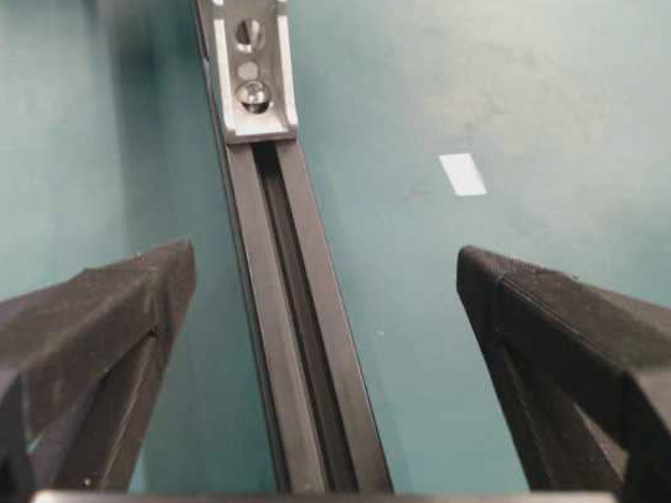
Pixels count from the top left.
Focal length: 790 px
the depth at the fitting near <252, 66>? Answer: 20.7 cm.
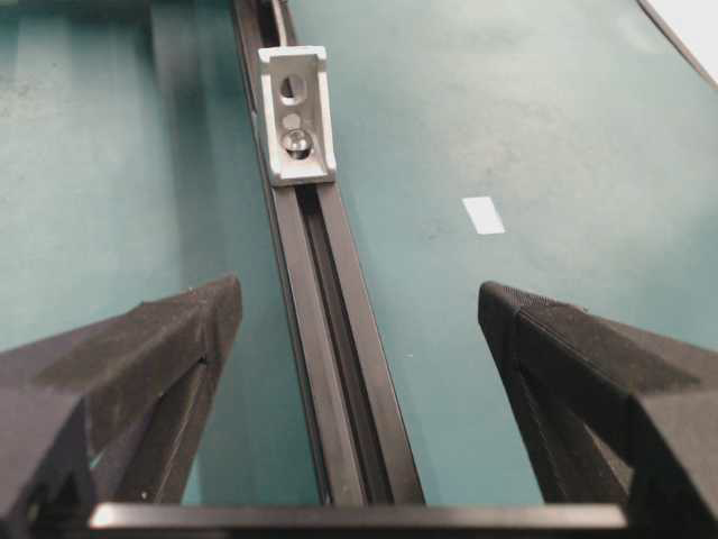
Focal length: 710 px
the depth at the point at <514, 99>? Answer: 29.9 cm.
